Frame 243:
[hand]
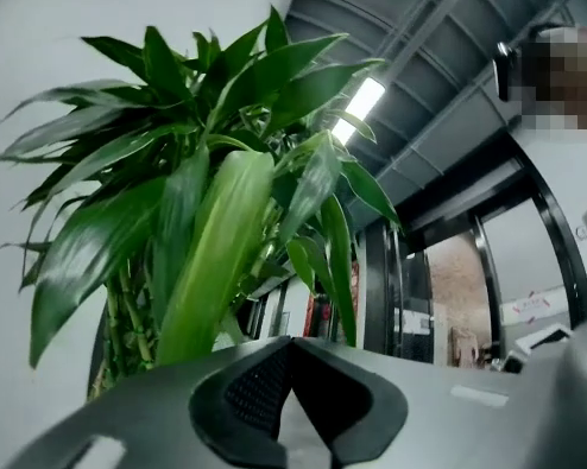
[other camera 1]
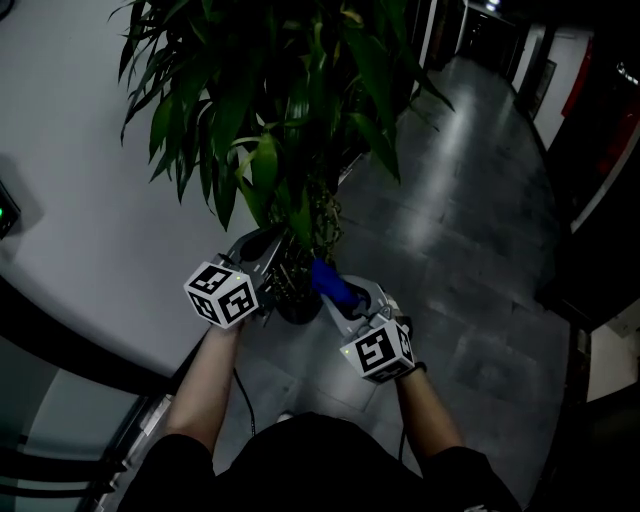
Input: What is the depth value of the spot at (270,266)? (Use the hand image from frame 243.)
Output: The spot at (270,266) sits about 31.3 centimetres away.
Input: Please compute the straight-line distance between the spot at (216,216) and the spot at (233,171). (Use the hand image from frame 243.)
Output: My estimate is 3.2 centimetres.
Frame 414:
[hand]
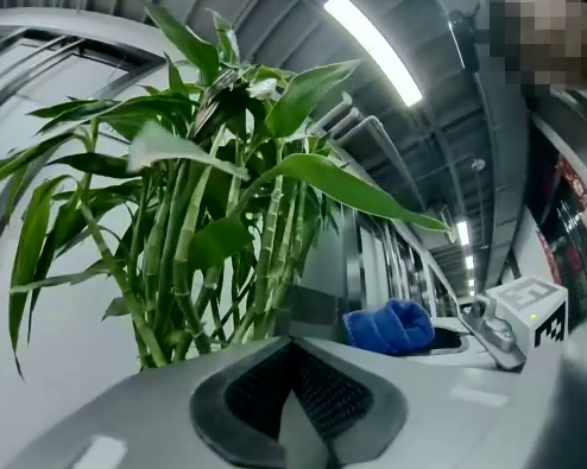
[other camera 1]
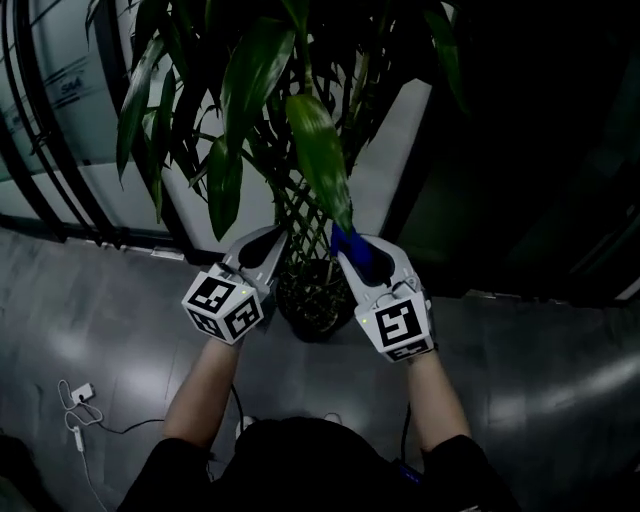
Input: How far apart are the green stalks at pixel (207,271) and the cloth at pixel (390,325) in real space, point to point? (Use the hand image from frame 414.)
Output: Close to 19.4 centimetres.
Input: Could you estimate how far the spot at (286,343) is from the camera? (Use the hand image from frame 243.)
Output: 9.0 centimetres, roughly.
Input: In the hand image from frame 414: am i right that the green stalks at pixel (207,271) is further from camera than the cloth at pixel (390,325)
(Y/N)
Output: Y
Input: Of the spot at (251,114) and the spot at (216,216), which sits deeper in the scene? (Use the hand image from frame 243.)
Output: I'd go with the spot at (251,114).
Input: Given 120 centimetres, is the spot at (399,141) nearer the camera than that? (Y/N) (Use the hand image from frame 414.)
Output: N
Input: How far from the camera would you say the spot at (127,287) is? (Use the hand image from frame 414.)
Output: Roughly 16.0 centimetres.
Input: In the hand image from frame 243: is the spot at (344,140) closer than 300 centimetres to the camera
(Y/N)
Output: Y
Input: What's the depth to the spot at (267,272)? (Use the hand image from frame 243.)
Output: About 31.6 centimetres.
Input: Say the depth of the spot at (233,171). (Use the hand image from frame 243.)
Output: Roughly 10.4 centimetres from the viewpoint.
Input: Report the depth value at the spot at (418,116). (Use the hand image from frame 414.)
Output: The camera is 163.4 centimetres from the spot at (418,116).
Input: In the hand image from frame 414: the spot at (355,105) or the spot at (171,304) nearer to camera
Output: The spot at (171,304), by the look of it.
